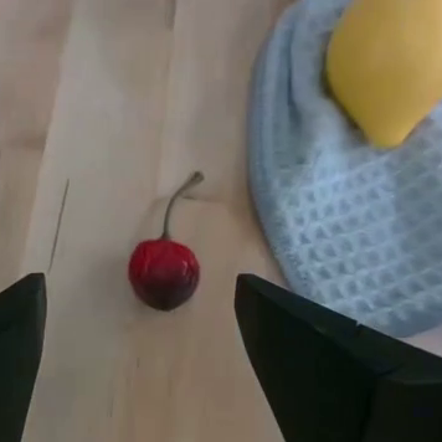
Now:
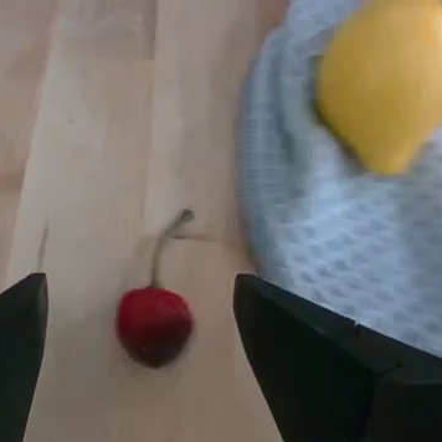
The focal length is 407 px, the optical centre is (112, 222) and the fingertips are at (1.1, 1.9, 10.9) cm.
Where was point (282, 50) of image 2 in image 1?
[296, 25]
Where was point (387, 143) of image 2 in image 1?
[388, 119]
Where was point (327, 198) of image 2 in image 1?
[328, 166]
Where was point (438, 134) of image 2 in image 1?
[437, 112]
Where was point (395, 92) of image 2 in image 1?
[396, 72]
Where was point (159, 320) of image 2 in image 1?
[169, 268]
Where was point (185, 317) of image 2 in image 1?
[193, 266]
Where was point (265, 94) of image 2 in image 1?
[277, 67]
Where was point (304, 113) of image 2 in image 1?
[313, 85]
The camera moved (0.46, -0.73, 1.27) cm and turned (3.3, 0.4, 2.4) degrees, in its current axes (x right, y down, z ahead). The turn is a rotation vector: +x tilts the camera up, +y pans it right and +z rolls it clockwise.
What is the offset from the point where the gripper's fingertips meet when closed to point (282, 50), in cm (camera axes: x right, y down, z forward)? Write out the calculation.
In image 1: (296, 25)
Lens distortion: small
Corrected for the turn = (296, 25) rotated by (-3.3, -0.4, -2.4) degrees = (280, 47)
Disparity in y = 47 - 50 = -3 px, too small to triangulate
Estimated depth ~ 16.4 cm
Right of the camera = (x - centre x) * depth / focal length = (282 - 112) * 16.4 / 407 = 6.9 cm
Down from the camera = (y - centre y) * depth / focal length = (50 - 222) * 16.4 / 407 = -6.9 cm
Offset = (right, down, depth) - fingertips = (6.9, -6.9, 16.4) - (1.1, 1.9, 10.9) = (5.8, -8.8, 5.5) cm
Is that point where the fingertips would close? no
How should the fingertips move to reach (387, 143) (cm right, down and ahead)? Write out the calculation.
In image 1: (388, 119)
Lens distortion: small
Corrected for the turn = (388, 119) rotated by (-3.3, -0.4, -2.4) degrees = (376, 133)
Disparity in x = 376 - 387 = -11 px
Pixels from centre = 376 - 112 = 264 px
Depth = (focal length * move right - pixels from centre * move ahead) / disparity = (407 * 0.46 - 264 * 1.27) / (-11) = (187.22 - 335.28) / (-11) = -148.06 / (-11) = 13.5 cm
Right of the camera = (x - centre x) * depth / focal length = (387 - 112) * 13.5 / 407 = 9.1 cm
Down from the camera = (y - centre y) * depth / focal length = (143 - 222) * 13.5 / 407 = -2.6 cm
Offset = (right, down, depth) - fingertips = (9.1, -2.6, 13.5) - (1.1, 1.9, 10.9) = (8.0, -4.5, 2.6) cm
Is that point where the fingertips would close? no
